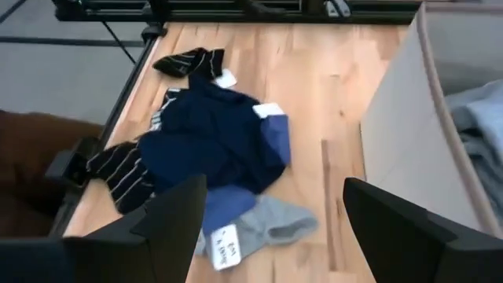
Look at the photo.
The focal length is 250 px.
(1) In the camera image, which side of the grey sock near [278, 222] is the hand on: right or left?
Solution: left
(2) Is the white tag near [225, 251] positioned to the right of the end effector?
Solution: no
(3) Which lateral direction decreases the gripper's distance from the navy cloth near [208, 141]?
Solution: left
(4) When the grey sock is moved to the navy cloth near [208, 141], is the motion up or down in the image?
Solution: up
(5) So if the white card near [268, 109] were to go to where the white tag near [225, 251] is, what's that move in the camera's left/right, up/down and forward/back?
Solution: 6.1 cm left; 19.5 cm down; 13.2 cm back
